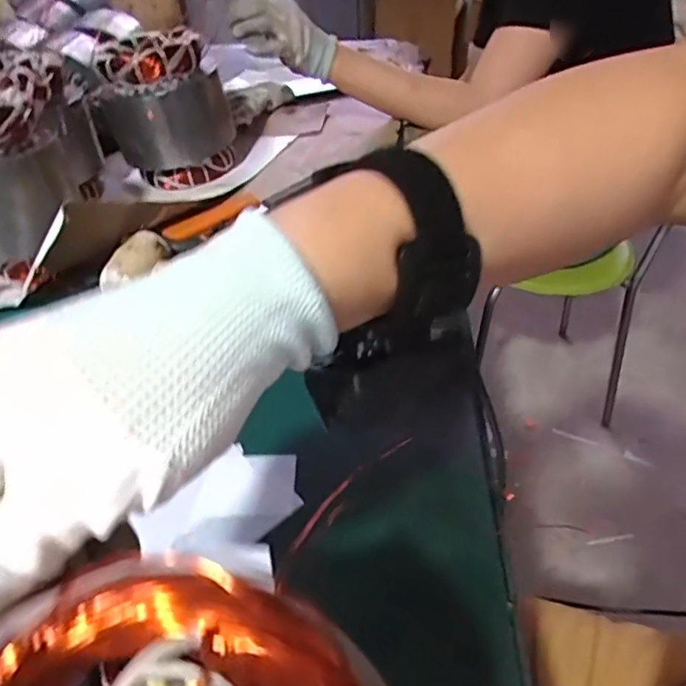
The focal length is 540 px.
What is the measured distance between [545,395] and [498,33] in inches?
44.53

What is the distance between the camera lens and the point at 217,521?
348 mm

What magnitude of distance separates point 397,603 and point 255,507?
10.6 cm

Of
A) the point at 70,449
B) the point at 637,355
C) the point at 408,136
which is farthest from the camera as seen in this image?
the point at 637,355

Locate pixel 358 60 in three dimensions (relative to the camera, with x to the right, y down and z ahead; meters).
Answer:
(0.022, -0.392, 0.756)

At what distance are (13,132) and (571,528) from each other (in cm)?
114.1

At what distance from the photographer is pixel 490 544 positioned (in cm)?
32.7

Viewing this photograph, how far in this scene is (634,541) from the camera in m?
1.098

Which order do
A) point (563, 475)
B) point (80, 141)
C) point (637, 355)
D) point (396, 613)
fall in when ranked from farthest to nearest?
point (637, 355) → point (563, 475) → point (80, 141) → point (396, 613)

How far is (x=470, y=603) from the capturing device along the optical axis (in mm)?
305

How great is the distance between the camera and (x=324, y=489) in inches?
14.15

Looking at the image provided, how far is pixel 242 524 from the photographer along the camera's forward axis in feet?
1.133

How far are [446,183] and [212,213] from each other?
52.5 cm

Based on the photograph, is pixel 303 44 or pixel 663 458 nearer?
pixel 303 44

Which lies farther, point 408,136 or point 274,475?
point 408,136

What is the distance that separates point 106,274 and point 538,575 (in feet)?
3.128

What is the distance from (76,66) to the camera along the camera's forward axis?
760 millimetres

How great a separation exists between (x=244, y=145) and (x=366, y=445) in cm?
66.0

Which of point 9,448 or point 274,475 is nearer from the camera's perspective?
point 9,448

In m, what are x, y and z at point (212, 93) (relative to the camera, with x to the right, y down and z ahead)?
(-0.173, -0.329, 0.718)

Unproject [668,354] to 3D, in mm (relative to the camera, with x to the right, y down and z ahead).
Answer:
(853, 30, 1425)

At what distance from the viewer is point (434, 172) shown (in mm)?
190

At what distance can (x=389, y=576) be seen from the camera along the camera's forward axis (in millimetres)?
316
